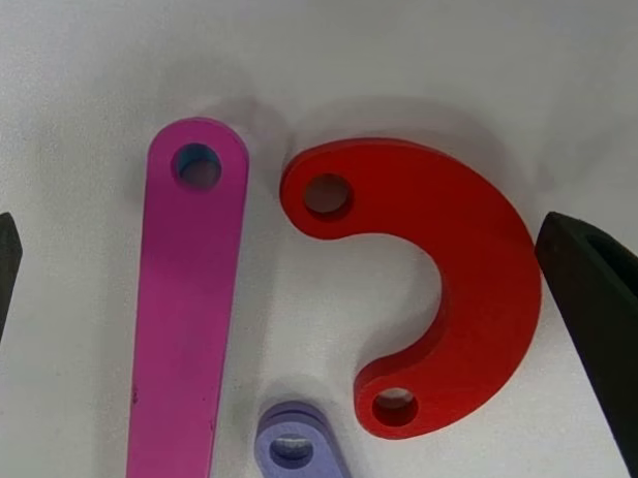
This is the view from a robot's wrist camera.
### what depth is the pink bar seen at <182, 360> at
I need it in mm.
~142 mm

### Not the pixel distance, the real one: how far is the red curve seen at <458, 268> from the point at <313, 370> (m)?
~0.041 m

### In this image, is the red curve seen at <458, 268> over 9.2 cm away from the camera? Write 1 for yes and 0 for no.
1

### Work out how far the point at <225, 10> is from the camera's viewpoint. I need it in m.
~0.129 m

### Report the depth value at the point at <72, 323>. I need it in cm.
~15.2 cm

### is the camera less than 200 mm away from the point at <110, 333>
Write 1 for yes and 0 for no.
1

